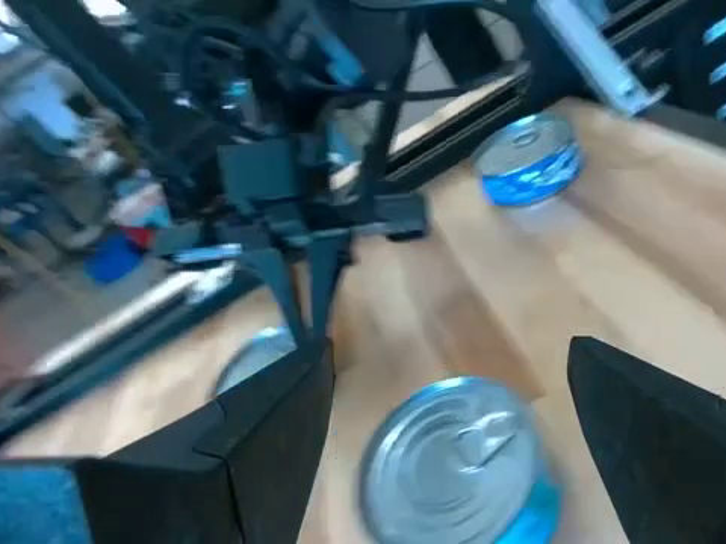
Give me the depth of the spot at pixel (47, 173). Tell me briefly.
It's about 470 centimetres away.

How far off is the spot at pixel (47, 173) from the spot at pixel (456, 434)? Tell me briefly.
540 centimetres

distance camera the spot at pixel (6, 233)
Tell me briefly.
The spot at pixel (6, 233) sits about 483 centimetres away.

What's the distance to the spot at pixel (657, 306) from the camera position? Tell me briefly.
Roughly 24 centimetres.

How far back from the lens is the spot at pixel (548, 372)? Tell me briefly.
Around 25 centimetres.

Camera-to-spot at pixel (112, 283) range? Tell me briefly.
The camera is 453 centimetres from the spot at pixel (112, 283).

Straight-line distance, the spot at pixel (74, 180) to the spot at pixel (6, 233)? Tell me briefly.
I'd say 80 centimetres.

